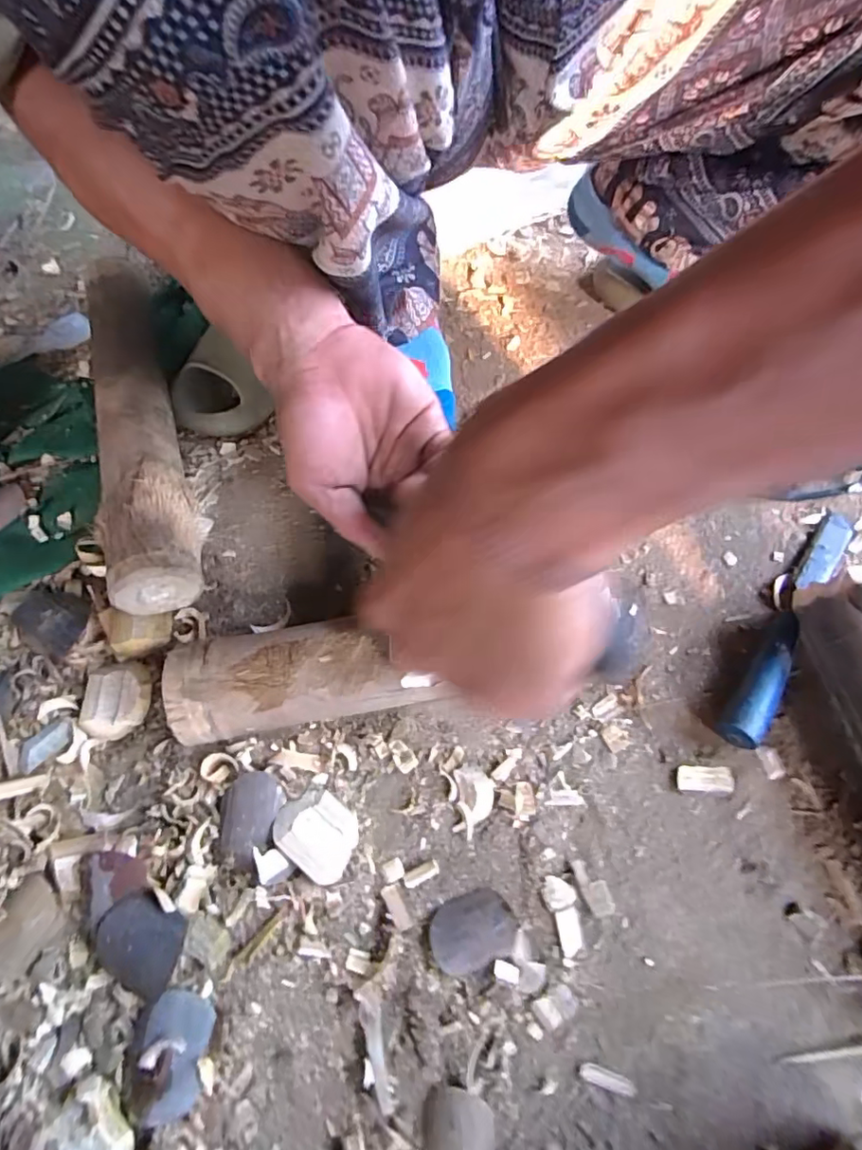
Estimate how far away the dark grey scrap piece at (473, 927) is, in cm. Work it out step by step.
Opposite edges: (430, 951), (513, 912)
Physical size: about 5.7 cm
Size in the image = sqrt((513 - 430)^2 + (951 - 912)^2) = 92 px
Focal length: about 550 px
Distance = focal length * physical size / size in the image = 550 * 5.7 / 92 = 34.1 cm
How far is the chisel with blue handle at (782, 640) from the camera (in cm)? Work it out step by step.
Opposite edges: (834, 512), (736, 745)
Physical size: about 18.8 cm
Size in the image = sqrt((834 - 736)^2 + (745 - 512)^2) = 253 px
Distance = focal length * physical size / size in the image = 550 * 18.8 / 253 = 40.9 cm
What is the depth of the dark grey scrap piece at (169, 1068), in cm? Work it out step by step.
Opposite edges: (181, 989), (152, 1129)
Physical size: about 8.2 cm
Size in the image = sqrt((181 - 152)^2 + (1129 - 989)^2) = 143 px
Distance = focal length * physical size / size in the image = 550 * 8.2 / 143 = 31.5 cm
